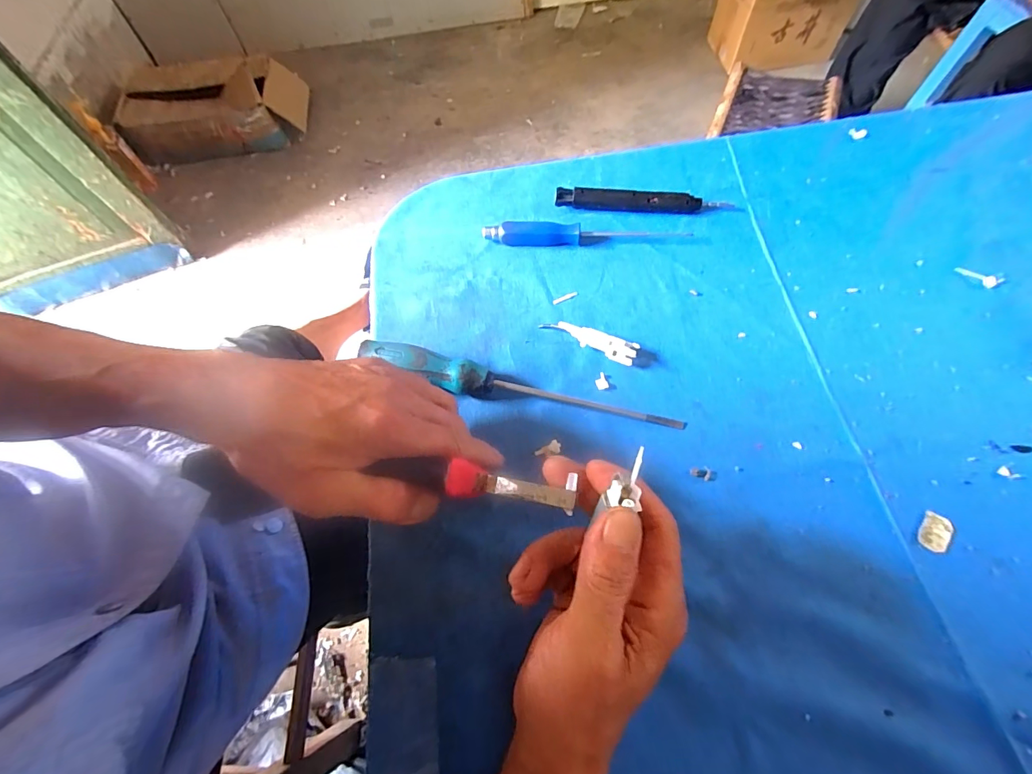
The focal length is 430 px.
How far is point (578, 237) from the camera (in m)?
0.403
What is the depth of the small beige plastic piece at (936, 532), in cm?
28.1
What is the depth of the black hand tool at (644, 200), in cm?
42.8
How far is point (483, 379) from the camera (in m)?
0.314
